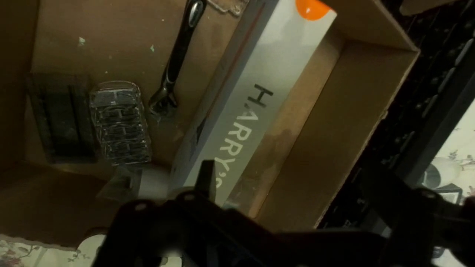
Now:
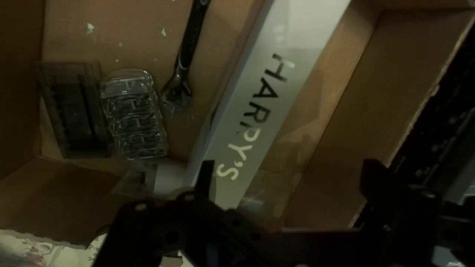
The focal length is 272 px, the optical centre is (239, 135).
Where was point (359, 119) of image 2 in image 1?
[326, 133]
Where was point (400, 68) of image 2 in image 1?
[359, 92]
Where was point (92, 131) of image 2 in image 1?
[79, 138]
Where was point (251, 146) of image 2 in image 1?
[234, 159]
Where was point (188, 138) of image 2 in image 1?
[172, 145]
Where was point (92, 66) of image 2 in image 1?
[83, 78]
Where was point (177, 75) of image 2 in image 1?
[164, 88]
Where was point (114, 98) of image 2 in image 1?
[103, 108]
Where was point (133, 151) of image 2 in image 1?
[118, 157]
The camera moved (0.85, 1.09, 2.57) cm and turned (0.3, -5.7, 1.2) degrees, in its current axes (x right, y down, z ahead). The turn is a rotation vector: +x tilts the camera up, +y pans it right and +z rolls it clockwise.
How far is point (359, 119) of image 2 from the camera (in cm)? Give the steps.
Match in image 1: (326, 133)
Lens distortion: small
Corrected for the turn = (326, 133) rotated by (-0.3, 5.7, -1.2) degrees = (357, 132)
Parallax in y = 132 - 119 = 13 px
Pixels from centre = 132 - 135 = -3 px
Depth = (focal length · move down - pixels from centre · move ahead) / parallax = (272 · 1.09 - (-3) · 2.57) / 13 = (296.48 - (-7.71)) / 13 = 304.19 / 13 = 23.4 cm
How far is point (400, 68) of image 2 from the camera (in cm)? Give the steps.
Match in image 1: (359, 92)
Lens distortion: small
Corrected for the turn = (359, 92) rotated by (-0.3, 5.7, -1.2) degrees = (392, 88)
Parallax in y = 88 - 68 = 20 px
Pixels from centre = 88 - 135 = -47 px
Depth = (focal length · move down - pixels from centre · move ahead) / parallax = (272 · 1.09 - (-47) · 2.57) / 20 = (296.48 - (-120.79)) / 20 = 417.27 / 20 = 20.9 cm
